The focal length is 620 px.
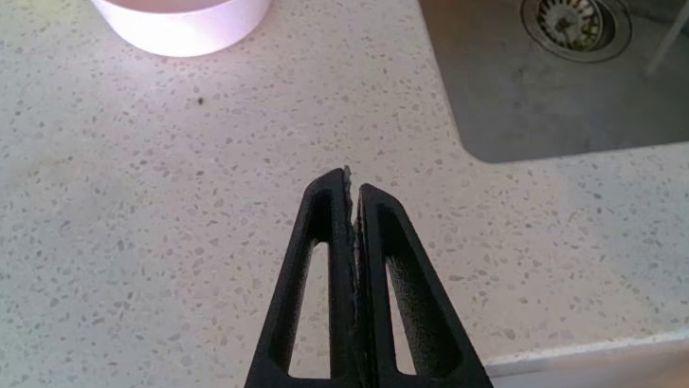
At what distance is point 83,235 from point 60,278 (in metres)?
0.023

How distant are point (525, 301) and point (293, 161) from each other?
130mm

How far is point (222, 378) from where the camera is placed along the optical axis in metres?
0.261

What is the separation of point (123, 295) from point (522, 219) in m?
0.194

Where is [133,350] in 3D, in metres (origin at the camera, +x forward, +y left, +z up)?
(0.263, 0.094, -0.069)

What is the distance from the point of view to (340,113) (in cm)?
33.1

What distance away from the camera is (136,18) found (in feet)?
1.018

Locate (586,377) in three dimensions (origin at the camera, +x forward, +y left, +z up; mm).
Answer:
(322, -122, -94)

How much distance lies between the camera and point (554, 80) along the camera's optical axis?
2.040 feet

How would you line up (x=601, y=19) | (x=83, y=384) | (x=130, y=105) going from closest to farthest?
(x=83, y=384) < (x=130, y=105) < (x=601, y=19)

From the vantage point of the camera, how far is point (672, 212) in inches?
12.49

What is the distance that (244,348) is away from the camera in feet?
0.882

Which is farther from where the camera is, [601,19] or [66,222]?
[601,19]

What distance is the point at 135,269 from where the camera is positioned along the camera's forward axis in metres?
0.281

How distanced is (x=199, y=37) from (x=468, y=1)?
42.4 centimetres

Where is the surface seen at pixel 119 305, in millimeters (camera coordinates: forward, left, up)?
(272, 103, -51)

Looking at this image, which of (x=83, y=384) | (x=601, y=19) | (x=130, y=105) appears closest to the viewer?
(x=83, y=384)

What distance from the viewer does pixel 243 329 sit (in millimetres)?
272

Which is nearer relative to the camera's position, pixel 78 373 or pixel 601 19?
pixel 78 373

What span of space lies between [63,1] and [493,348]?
1.005 ft

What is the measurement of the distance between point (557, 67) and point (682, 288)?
1.233ft

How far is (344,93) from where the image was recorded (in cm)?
33.8

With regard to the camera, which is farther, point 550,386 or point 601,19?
point 601,19
